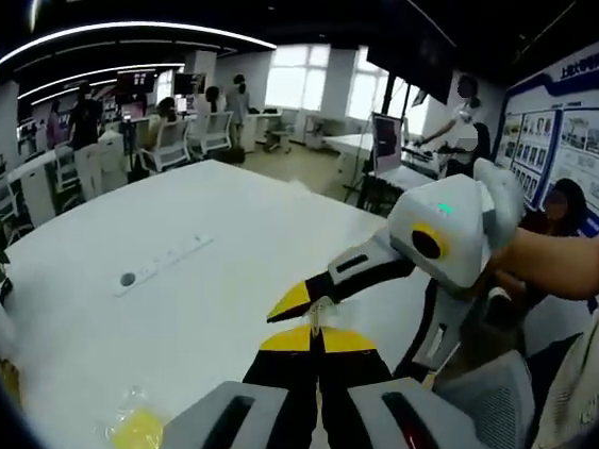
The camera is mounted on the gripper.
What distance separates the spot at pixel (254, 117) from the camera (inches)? 157.4 inches.
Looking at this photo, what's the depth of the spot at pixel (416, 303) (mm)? 423 millimeters.
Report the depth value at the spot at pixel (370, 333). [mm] 358 millimeters.
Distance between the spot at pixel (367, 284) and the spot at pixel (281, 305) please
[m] 0.075 meters.
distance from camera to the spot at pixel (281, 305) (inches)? 7.2 inches.
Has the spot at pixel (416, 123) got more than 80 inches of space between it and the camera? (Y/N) Y.
